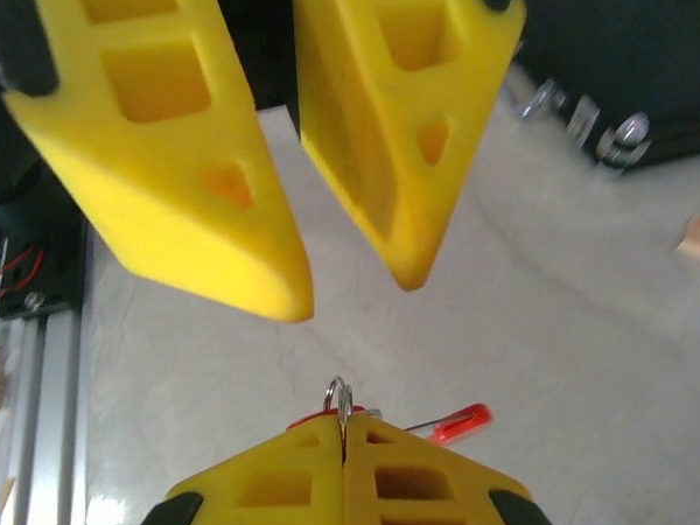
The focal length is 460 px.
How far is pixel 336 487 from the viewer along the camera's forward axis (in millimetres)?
65

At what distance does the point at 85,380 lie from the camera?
0.349m

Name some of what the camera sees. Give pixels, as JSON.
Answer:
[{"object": "keyring", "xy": [343, 398]}]

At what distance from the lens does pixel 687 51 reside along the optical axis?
423mm

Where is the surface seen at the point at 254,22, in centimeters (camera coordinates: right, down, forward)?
(-2.1, -5.4, 10.3)

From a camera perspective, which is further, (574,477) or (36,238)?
(36,238)

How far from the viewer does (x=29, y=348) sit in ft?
1.196

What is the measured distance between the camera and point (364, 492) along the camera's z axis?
6.3 centimetres

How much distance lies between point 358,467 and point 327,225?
14.06 inches

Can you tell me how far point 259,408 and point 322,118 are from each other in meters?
0.284

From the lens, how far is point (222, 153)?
52 millimetres

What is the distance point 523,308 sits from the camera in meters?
0.366

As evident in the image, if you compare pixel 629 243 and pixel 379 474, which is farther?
pixel 629 243

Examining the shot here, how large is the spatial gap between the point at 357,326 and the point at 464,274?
101 mm

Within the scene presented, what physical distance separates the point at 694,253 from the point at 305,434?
1.386 feet

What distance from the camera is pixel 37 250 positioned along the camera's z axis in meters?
0.398

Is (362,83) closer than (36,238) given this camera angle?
Yes

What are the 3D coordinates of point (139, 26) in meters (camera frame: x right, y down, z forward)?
(-0.025, -0.028, 0.054)
